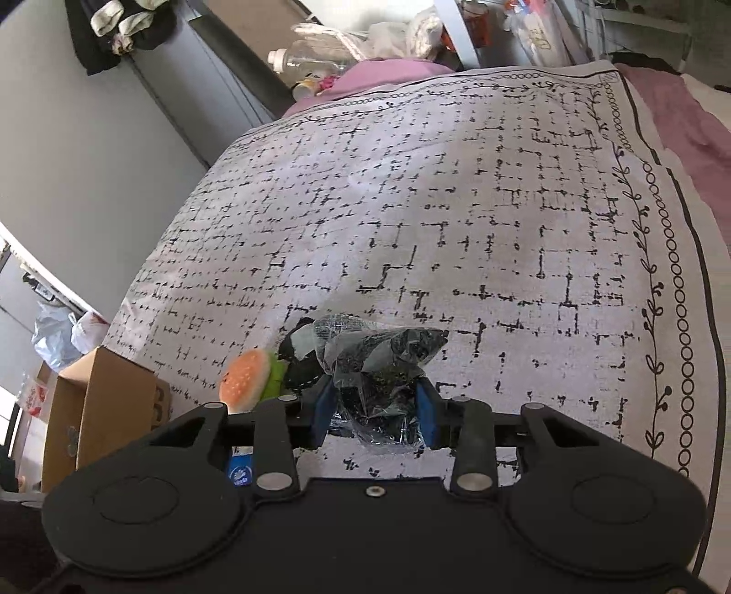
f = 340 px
What's the depth to pixel [119, 429]? Report lengths in centimeters.
Answer: 22.5 cm.
Pixel [515, 364] and pixel [463, 227]: how much farther off is the second one? Report lengths in centimeters.
Answer: 6.9 cm.
Depth reading at pixel [252, 244]? Report lengths in centimeters.
Answer: 39.2 cm.
Report the depth value at pixel [247, 258]. Report lengths in centimeters.
Answer: 37.4 cm.
Is pixel [400, 337] in front of pixel [339, 168], as seen from the camera? (yes/no)
Answer: Yes.
